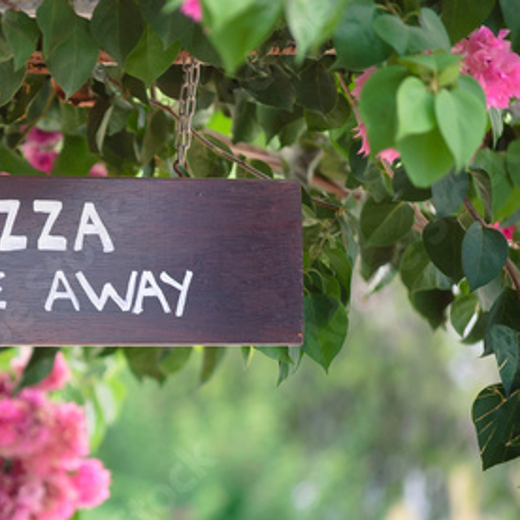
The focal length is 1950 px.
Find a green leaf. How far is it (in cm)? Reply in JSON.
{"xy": [462, 121], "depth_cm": 166.4}
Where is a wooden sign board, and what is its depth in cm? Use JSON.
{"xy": [31, 259], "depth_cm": 212.2}
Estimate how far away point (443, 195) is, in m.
2.175
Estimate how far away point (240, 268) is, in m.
2.187
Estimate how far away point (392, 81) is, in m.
1.701
